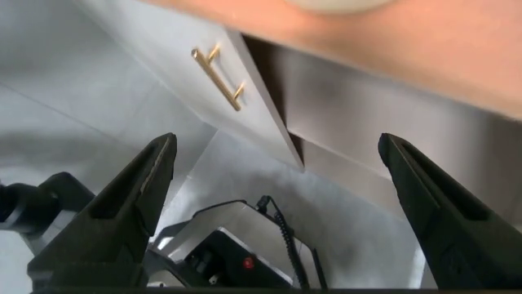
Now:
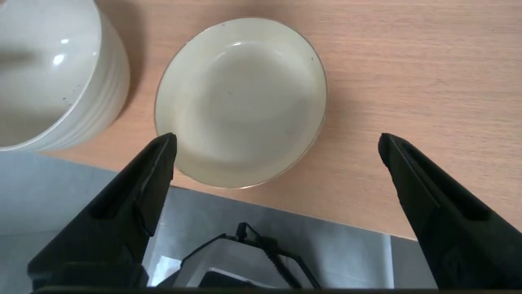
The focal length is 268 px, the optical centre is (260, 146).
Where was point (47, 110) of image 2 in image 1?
out of view
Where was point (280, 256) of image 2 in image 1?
[292, 241]
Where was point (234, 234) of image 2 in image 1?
[254, 205]
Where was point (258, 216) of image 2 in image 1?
[283, 195]
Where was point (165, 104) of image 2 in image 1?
out of view
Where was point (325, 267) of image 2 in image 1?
[335, 266]
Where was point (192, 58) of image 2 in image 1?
out of view
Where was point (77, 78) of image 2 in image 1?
out of view
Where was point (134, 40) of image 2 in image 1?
out of view
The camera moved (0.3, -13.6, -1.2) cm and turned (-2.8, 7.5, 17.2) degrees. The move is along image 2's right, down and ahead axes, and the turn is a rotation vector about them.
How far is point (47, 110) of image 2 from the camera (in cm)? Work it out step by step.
Match in image 1: out of view, so can't triangulate
Depth ~ 24.8 cm
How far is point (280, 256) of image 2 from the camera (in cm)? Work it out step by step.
Match in image 1: (292, 241)
Lens distortion: small
Without the rotation = (292, 241) rotated by (2.8, -7.5, -17.2) degrees = (281, 217)
Parallax in y = 217 - 256 = -39 px
Pixels from centre = 217 - 146 = 71 px
Depth = (focal length * move down - pixels from centre * move ahead) / parallax = (268 * (-13.6) - 71 * (-1.2)) / (-39) = (-3644.8 - (-85.2)) / (-39) = -3559.6 / (-39) = 91.3 cm
